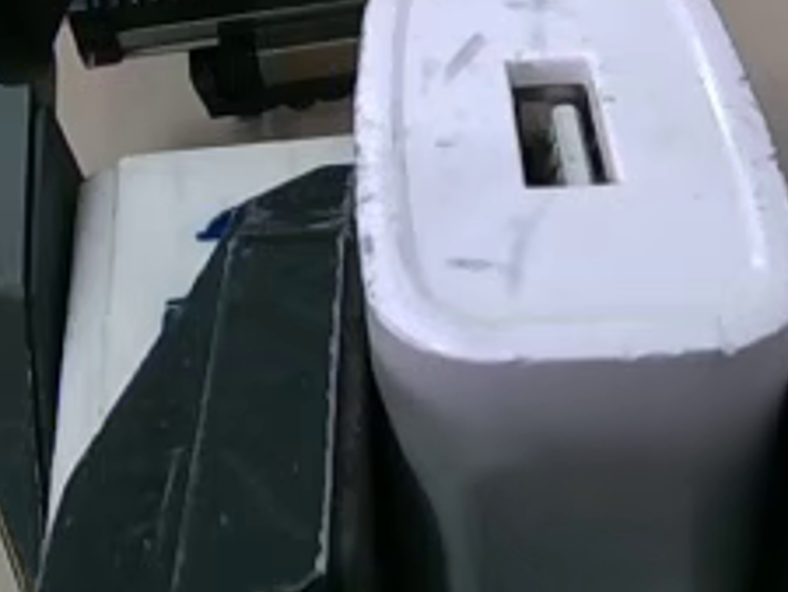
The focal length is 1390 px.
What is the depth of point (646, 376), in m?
0.067
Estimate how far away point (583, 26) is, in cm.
8.7
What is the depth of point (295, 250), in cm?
8.0
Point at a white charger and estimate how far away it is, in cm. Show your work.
Location: (576, 232)
Endpoints: (393, 423), (774, 411)
Size in the image = √((774 - 393)² + (423 - 411)²) = 381 px
Actual size ≈ 1.9 cm
Distance from the camera = focal length · actual size / size in the image = 1390 · 1.9 / 381 = 6.9 cm
